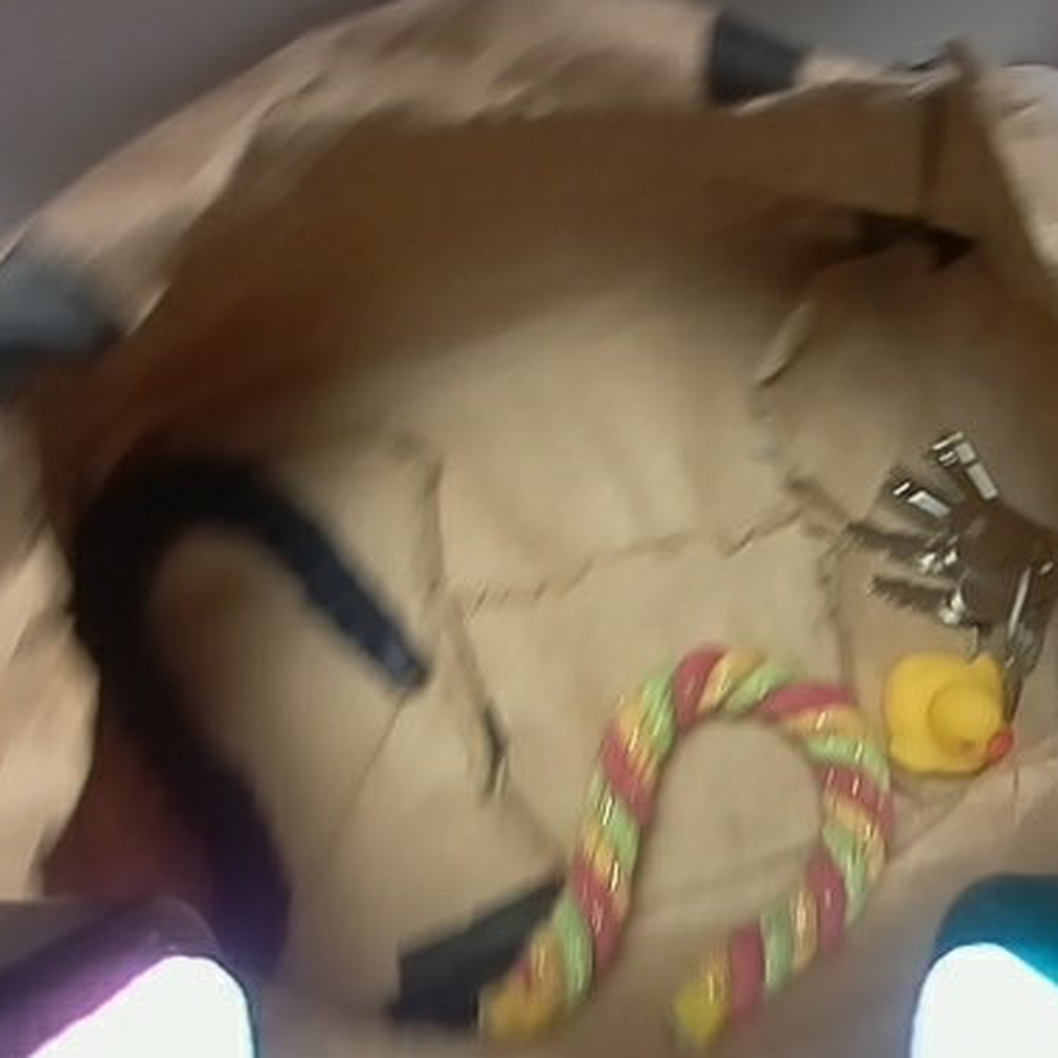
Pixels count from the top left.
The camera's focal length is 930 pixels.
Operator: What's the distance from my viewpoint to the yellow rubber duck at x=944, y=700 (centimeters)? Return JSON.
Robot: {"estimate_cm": 23.8}
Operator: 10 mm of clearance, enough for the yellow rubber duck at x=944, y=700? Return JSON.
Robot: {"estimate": false}
